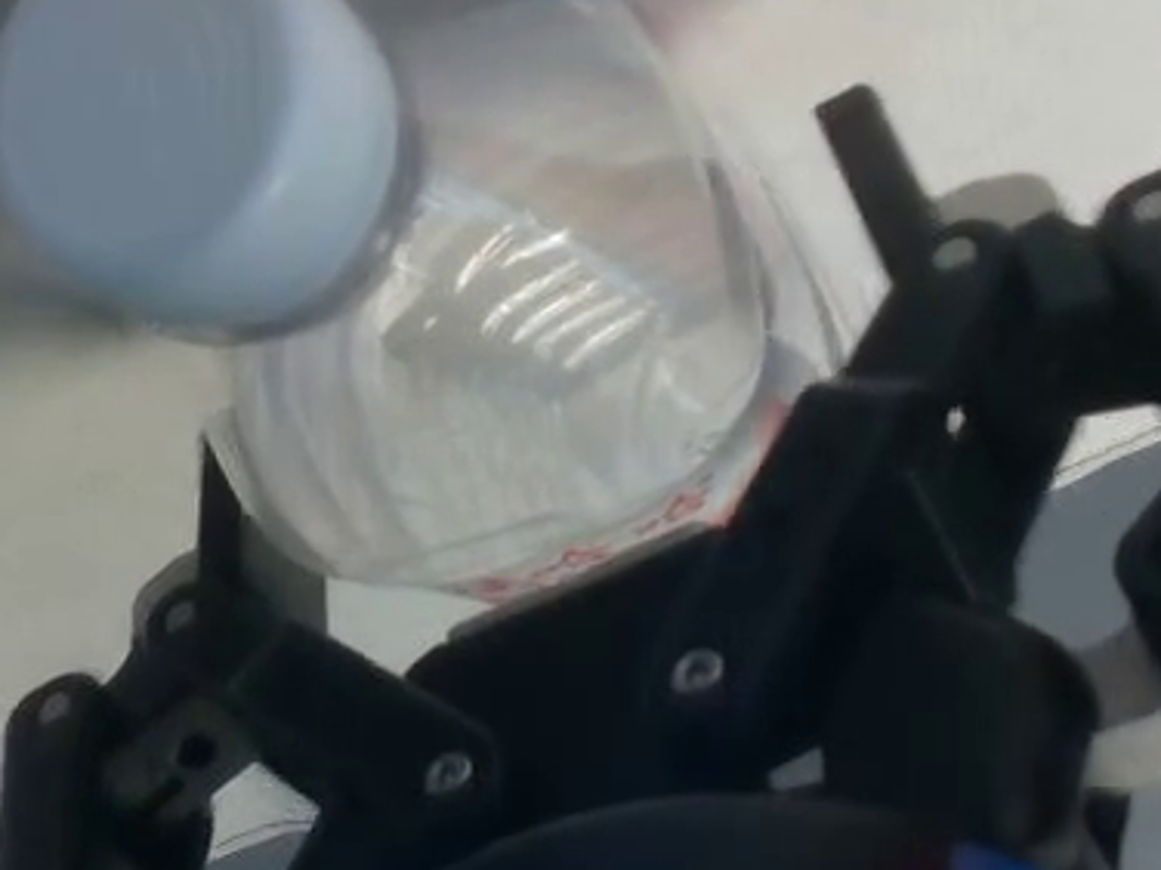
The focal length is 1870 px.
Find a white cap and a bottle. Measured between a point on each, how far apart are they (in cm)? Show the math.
White cap: pixel (186, 91), depth ≈ 14.5 cm
Bottle: pixel (517, 322), depth ≈ 19.5 cm
Offset in the image plane ≈ 3.3 cm
Depth offset = 19.5 - 14.5 = 5.0 cm
Straight-line distance = √(offset in the image plane² + depth offset²) = √(3.3² + 5.0²) = 6.0 cm
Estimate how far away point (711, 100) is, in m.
0.263
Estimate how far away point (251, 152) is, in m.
0.143
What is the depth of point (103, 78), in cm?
14.7
